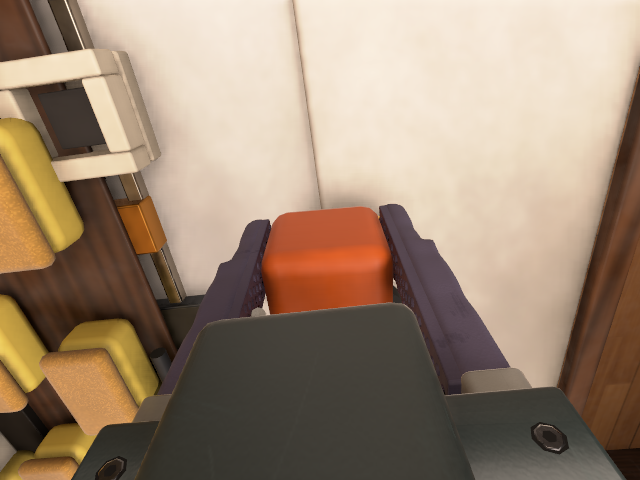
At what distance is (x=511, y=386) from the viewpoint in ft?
0.229

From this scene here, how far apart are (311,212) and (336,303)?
0.046 m

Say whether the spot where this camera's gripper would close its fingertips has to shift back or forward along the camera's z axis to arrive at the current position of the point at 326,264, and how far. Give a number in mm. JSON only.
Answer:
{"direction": "back", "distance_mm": 43}

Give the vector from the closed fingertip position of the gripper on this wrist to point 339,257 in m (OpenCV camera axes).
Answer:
(0.004, 0.012, -0.043)

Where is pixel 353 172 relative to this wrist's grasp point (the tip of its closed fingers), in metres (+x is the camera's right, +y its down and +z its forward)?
(0.032, -0.065, 0.200)

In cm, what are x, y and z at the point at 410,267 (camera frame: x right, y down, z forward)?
(2.9, 0.9, 11.5)

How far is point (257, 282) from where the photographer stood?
13.0 cm

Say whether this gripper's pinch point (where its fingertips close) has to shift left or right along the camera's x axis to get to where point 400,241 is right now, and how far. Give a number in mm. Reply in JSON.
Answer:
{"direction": "right", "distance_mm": 27}

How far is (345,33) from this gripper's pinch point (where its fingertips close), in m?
0.227

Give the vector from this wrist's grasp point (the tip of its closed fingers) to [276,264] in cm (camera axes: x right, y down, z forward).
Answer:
(-1.8, 1.5, -4.2)

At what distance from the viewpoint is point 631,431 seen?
198.6 centimetres

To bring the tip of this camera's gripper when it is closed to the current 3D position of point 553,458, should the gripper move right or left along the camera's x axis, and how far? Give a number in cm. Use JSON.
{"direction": "right", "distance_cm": 3.0}

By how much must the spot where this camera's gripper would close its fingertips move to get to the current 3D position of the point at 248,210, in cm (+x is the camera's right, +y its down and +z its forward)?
(-8.5, -2.8, 23.7)

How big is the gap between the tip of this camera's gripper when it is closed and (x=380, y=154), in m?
0.216

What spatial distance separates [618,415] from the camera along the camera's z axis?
6.313 ft

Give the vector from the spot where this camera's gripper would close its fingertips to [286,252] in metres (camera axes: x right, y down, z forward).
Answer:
(-0.015, 0.010, -0.039)

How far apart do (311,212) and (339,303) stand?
4.7 cm

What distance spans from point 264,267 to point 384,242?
0.046m

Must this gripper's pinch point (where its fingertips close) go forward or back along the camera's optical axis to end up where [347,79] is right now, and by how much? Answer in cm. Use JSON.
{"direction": "forward", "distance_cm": 15.9}

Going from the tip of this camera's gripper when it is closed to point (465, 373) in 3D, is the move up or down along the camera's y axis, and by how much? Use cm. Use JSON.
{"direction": "down", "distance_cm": 3.4}
